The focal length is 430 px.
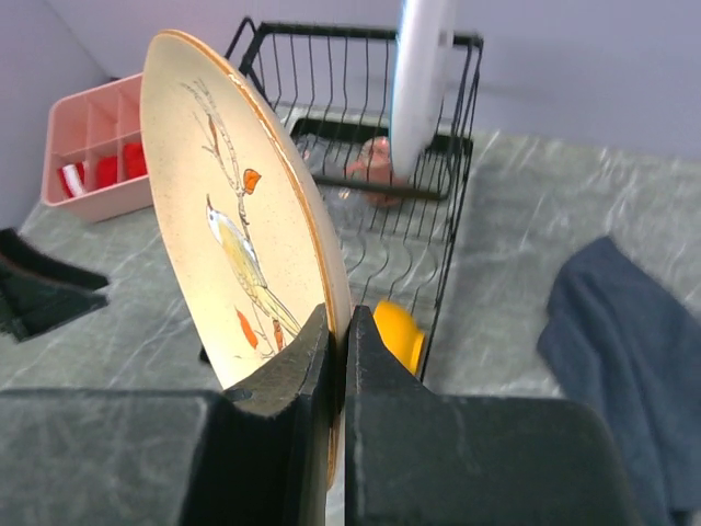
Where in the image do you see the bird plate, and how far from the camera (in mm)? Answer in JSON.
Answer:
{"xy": [236, 252], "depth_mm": 218}

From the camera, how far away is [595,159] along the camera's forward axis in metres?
0.65

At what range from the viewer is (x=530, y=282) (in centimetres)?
59.6

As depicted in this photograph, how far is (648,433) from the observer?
48.0 cm

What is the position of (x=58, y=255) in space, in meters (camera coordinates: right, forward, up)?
(-0.526, 0.748, 0.008)

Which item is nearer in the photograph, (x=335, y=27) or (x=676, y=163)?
(x=335, y=27)

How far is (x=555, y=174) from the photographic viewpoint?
65.2cm

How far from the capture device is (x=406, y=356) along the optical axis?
487mm

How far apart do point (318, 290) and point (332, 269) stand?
39mm

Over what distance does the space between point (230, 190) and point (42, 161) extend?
0.86 meters

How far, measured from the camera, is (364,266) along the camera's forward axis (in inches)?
25.39

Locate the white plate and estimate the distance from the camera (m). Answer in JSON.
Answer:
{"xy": [425, 77], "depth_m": 0.320}

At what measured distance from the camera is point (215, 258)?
24.1cm

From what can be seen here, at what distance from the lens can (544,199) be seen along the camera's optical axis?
2.097ft

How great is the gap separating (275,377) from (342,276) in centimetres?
4.6

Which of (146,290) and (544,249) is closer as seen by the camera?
(544,249)

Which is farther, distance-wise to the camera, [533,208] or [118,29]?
[118,29]

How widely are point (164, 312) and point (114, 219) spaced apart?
8.62 inches

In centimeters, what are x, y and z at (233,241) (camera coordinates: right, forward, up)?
(-6.3, 21.6, 1.0)
